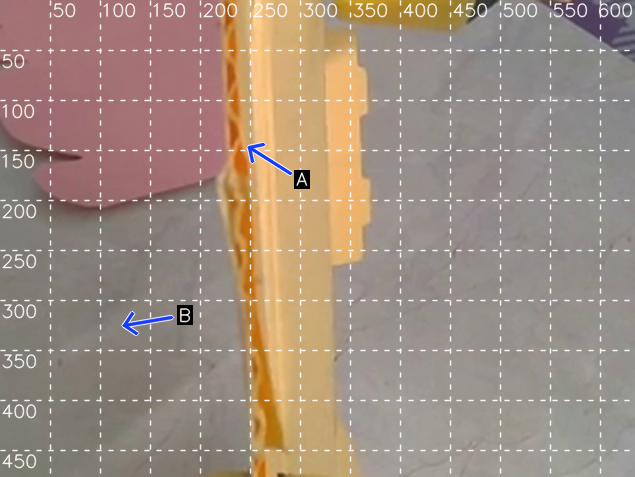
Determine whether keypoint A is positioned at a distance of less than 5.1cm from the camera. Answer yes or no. no
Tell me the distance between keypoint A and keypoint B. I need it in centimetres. around 36.3cm
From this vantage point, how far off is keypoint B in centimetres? around 42.2cm
